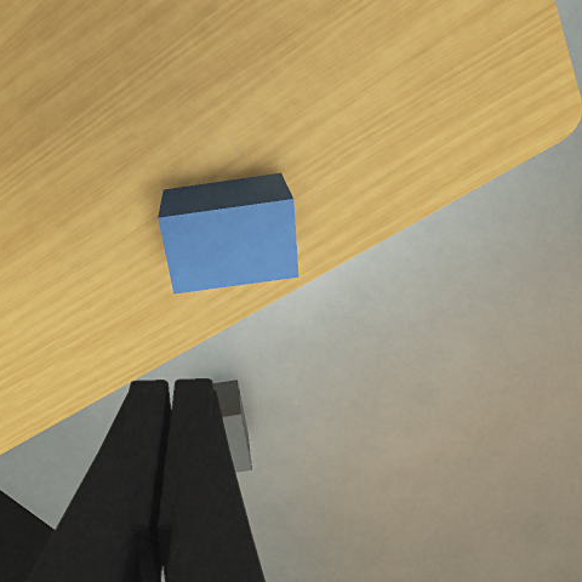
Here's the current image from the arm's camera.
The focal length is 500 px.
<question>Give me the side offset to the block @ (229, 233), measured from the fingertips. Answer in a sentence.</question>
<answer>The lateral offset of the block @ (229, 233) from the gripper fingertips is 1.2 centimeters right.</answer>
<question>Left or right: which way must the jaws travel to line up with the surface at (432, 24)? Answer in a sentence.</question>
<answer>Compared with the jaws, the surface at (432, 24) is off to the right.</answer>
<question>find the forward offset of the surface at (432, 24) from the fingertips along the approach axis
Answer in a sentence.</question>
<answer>The forward distance from the fingertips along the approach axis to the surface at (432, 24) is 13.4 centimeters.</answer>
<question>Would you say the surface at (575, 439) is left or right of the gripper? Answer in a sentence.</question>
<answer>To center on the surface at (575, 439), the arm must translate right.</answer>
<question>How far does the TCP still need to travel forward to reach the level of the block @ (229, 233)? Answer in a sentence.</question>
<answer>To be level with the block @ (229, 233), the gripper must still advance 10.2 centimeters.</answer>
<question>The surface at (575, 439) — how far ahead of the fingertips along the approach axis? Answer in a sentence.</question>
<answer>Moving straight along its axis, the tool tip reaches the level of the surface at (575, 439) after 14.4 centimeters.</answer>
